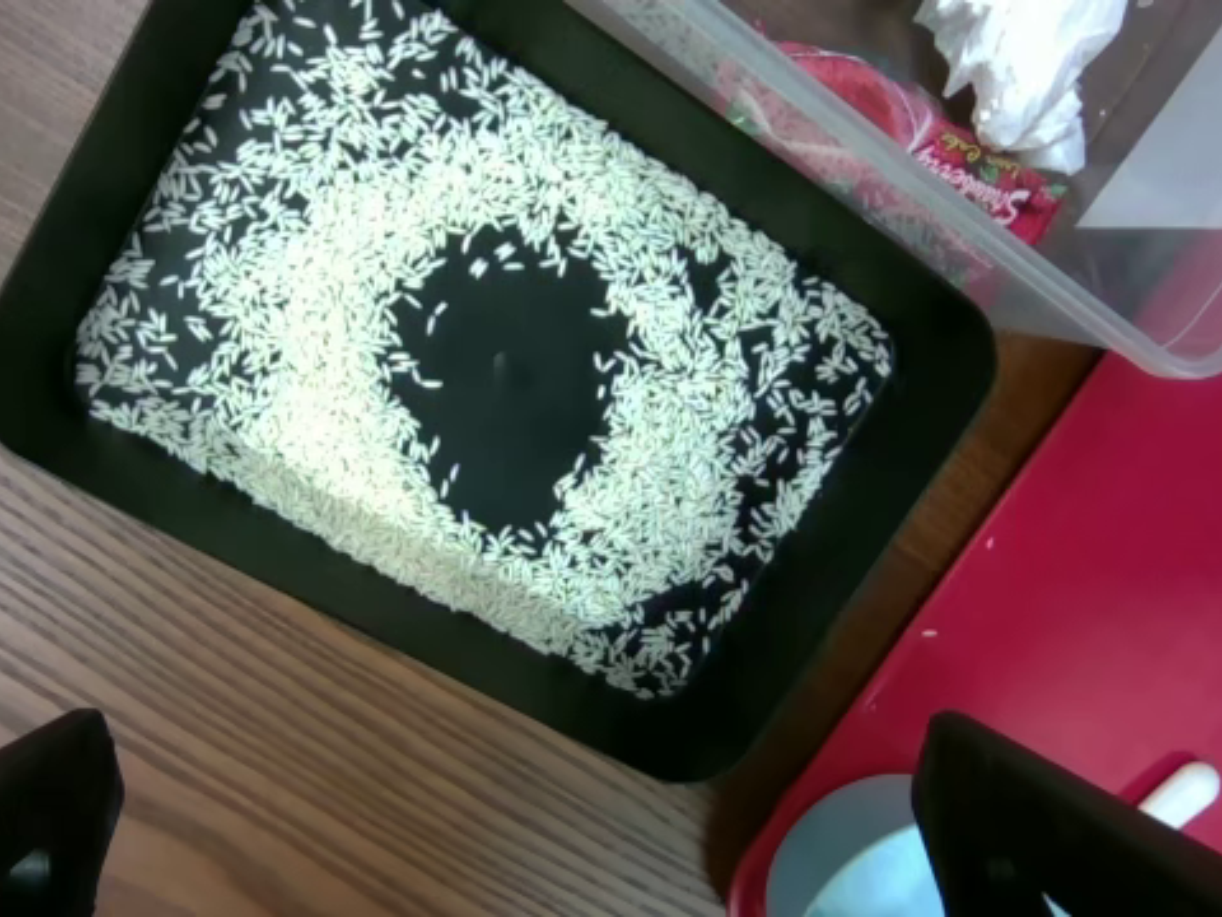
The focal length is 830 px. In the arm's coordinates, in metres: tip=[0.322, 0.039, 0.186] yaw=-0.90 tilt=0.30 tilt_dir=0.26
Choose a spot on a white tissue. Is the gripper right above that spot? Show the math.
White tissue: pixel (1017, 47)
Going straight down, the gripper lands at: (451, 456)
Error right in the picture ≈ 0.170 m
Error up in the picture ≈ 0.129 m
Picture right, in the arm's axes = (cos(yaw), sin(yaw)) = (cos(-0.90), sin(-0.90)) = (0.622, -0.783)
Picture up, in the arm's axes = (-sin(yaw), cos(yaw)) = (0.783, 0.622)
Move = error right × picture right + error up × picture up = 0.170 × (0.622, -0.783) + 0.129 × (0.783, 0.622) = (0.207, -0.053) m
New position = tip + move = (0.322, 0.039) + (0.207, -0.053) = (0.529, -0.014) m
Length of the move = √(0.207² + (-0.053)²) = 0.214 m
Lined up (within 0.02 m)? 0.214 ≥ 0.02, so no
